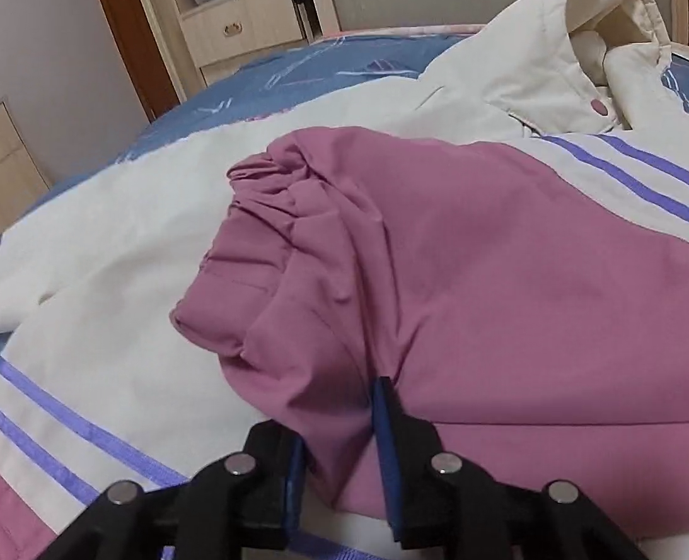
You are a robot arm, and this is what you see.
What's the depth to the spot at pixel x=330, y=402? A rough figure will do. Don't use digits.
Ten centimetres
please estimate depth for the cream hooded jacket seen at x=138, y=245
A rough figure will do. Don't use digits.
Eighteen centimetres
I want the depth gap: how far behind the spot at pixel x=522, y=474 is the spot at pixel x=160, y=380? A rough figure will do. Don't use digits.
Five centimetres
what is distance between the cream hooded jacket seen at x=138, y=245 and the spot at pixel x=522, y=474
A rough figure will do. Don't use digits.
Nineteen centimetres
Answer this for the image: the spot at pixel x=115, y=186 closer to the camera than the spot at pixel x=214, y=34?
Yes
